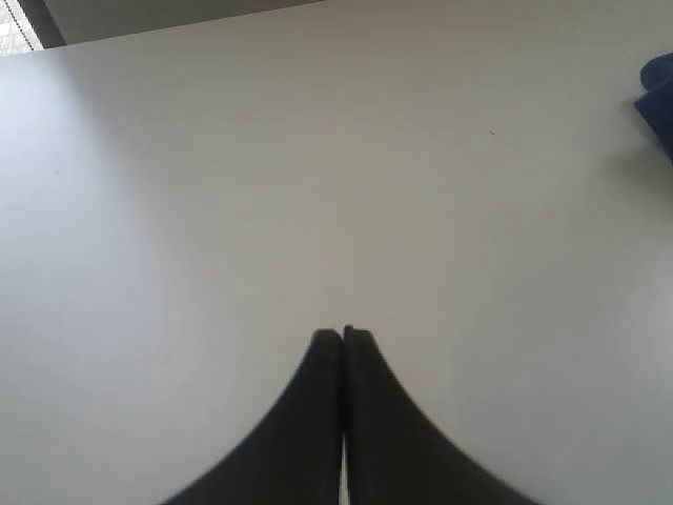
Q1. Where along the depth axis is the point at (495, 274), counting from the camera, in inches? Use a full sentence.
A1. The point at (495, 274) is at a depth of 9.9 in.

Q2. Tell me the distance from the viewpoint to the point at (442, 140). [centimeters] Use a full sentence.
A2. From the lens, the point at (442, 140) is about 35.0 cm away.

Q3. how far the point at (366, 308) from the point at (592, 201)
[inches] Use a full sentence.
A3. The real-world distance between the point at (366, 308) and the point at (592, 201) is approximately 5.6 in.

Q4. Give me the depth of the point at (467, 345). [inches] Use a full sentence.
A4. In camera coordinates, the point at (467, 345) has a depth of 8.8 in.

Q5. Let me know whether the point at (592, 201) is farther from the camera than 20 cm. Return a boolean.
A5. true

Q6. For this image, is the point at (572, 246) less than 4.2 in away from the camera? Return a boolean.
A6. false

